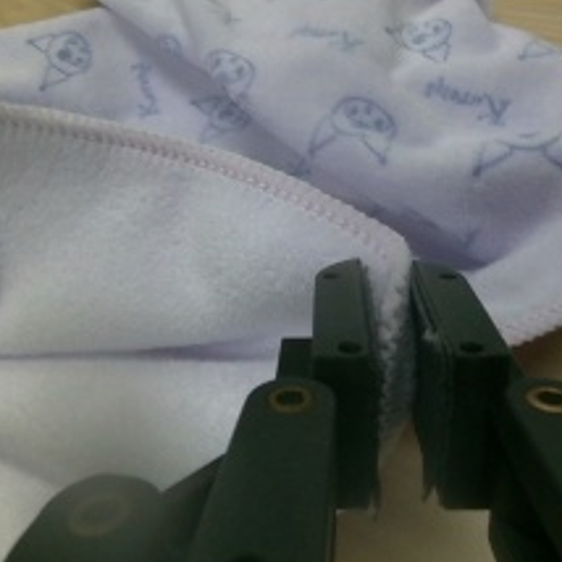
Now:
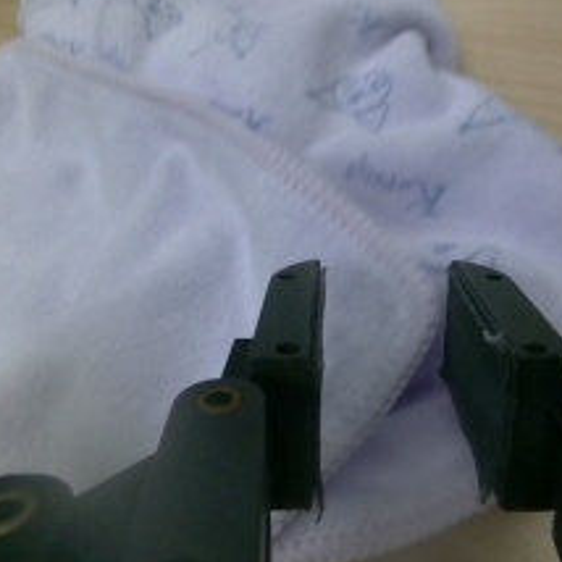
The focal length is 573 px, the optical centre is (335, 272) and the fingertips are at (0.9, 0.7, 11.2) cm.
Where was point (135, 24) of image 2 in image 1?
out of view
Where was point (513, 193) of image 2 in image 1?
out of view
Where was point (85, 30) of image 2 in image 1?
out of view
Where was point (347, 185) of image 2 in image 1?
[427, 100]
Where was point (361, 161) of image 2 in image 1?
[438, 81]
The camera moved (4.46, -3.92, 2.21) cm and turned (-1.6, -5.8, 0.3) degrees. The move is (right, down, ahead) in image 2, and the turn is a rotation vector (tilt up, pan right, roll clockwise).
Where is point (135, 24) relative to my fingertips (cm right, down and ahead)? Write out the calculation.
In image 1: out of view, so can't triangulate
Depth ≈ 21.6 cm
Right of the camera = (x − centre x) × depth / focal length = (135 − 335) × 21.6 / 573 = -7.5 cm
Down from the camera = (y − centre y) × depth / focal length = (24 − 272) × 21.6 / 573 = -9.3 cm
Offset = (right, down, depth) − fingertips = (-7.5, -9.3, 21.6) − (0.9, 0.7, 11.2) = (-8.4, -10.0, 10.4) cm
If I closed now, would that point be between the fingertips? no
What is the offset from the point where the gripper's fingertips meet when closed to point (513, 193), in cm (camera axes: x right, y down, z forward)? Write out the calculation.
In image 1: out of view, so can't triangulate
Depth ≈ 13.5 cm
Right of the camera = (x − centre x) × depth / focal length = (513 − 335) × 13.5 / 573 = 4.2 cm
Down from the camera = (y − centre y) × depth / focal length = (193 − 272) × 13.5 / 573 = -1.9 cm
Offset = (right, down, depth) − fingertips = (4.2, -1.9, 13.5) − (0.9, 0.7, 11.2) = (3.3, -2.6, 2.3) cm
If I closed now, would that point be between the fingertips? no
